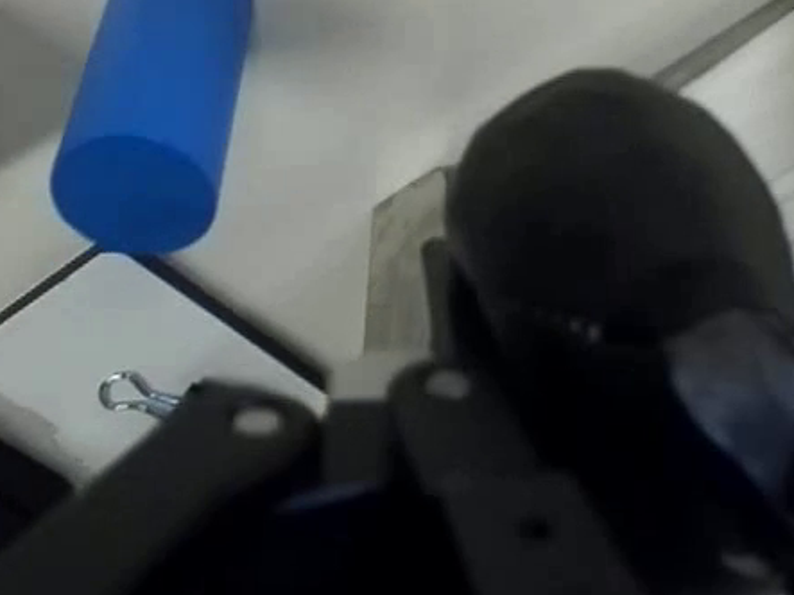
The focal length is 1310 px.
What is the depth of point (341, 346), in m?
0.347
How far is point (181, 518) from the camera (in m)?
0.106
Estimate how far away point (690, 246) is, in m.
0.142
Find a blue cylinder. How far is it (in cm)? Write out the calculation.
Position in the image: (144, 144)
Opposite edges: (81, 81), (234, 112)
Span in pixels = √((234 − 81)² + (112 − 81)²) = 156 px
Real span ≈ 2.7 cm
Distance = focal length × real span / span in pixels = 1310 × 2.7 / 156 = 22.7 cm
